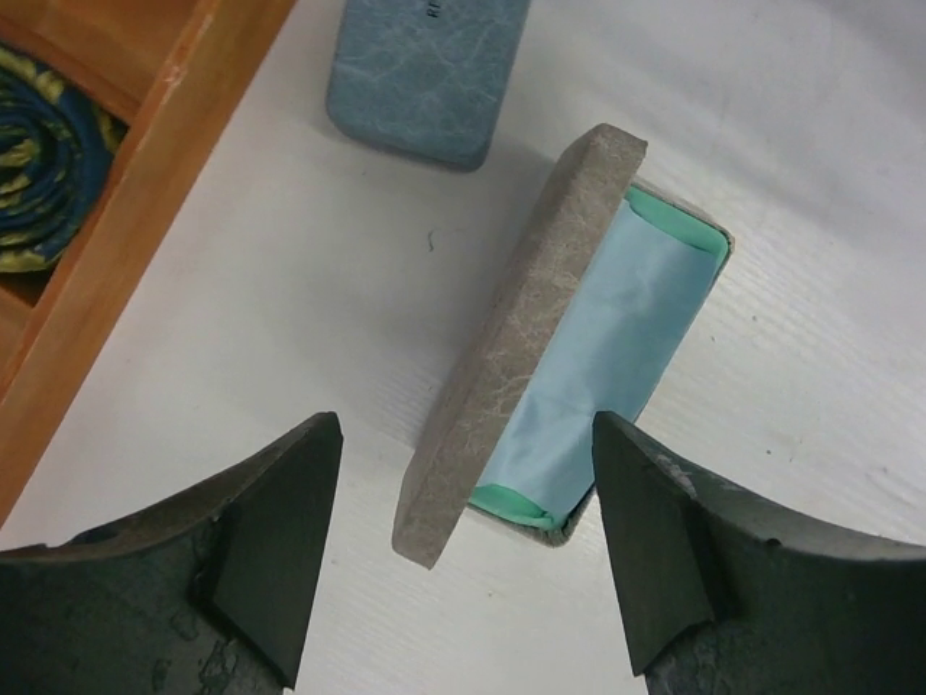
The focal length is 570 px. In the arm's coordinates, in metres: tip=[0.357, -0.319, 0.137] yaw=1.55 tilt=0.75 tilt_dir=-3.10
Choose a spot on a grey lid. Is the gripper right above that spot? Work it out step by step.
Grey lid: at (589, 180)
Going straight down, the gripper lands at: (470, 392)
Offset right in the picture ≈ 0.037 m
Offset up in the picture ≈ 0.066 m
Picture right, in the arm's axes = (cos(yaw), sin(yaw)) = (cos(1.55), sin(1.55)) = (0.021, 1.000)
Picture up, in the arm's axes = (-sin(yaw), cos(yaw)) = (-1.000, 0.021)
Move = offset right × picture right + offset up × picture up = 0.037 × (0.021, 1.000) + 0.066 × (-1.000, 0.021) = (-0.065, 0.038) m
Target = tip + move = (0.357, -0.319) + (-0.065, 0.038) = (0.292, -0.281) m
Length of the move = √((-0.065)² + 0.038²) = 0.075 m
Lined up (within 0.02 m)? 0.075 ≥ 0.02, so no
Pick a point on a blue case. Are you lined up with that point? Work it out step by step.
Blue case: at (423, 65)
Going straight down, the gripper lands at: (470, 392)
Offset right in the picture ≈ -0.019 m
Offset up in the picture ≈ 0.116 m
Picture right, in the arm's axes = (cos(yaw), sin(yaw)) = (cos(1.55), sin(1.55)) = (0.021, 1.000)
Picture up, in the arm's axes = (-sin(yaw), cos(yaw)) = (-1.000, 0.021)
Move = offset right × picture right + offset up × picture up = -0.019 × (0.021, 1.000) + 0.116 × (-1.000, 0.021) = (-0.116, -0.017) m
Target = tip + move = (0.357, -0.319) + (-0.116, -0.017) = (0.241, -0.336) m
Length of the move = √((-0.116)² + (-0.017)²) = 0.117 m
Lined up (within 0.02 m)? 0.117 ≥ 0.02, so no
